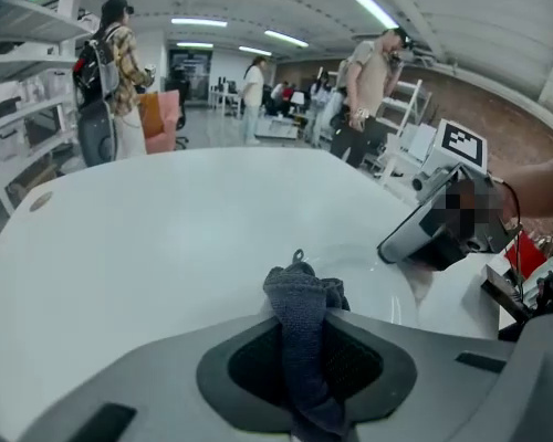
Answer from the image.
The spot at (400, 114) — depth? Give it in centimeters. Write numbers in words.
Two hundred eighty-one centimetres
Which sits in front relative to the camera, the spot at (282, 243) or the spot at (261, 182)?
The spot at (282, 243)
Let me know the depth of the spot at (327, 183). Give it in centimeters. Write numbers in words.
Thirty-four centimetres
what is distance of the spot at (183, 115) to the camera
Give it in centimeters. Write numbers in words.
Two hundred twenty-one centimetres
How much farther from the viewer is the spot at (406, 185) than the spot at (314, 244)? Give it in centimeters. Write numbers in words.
One hundred nine centimetres
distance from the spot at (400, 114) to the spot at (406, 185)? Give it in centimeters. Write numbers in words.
Three hundred centimetres
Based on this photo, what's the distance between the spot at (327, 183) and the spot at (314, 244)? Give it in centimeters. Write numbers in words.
Eighteen centimetres
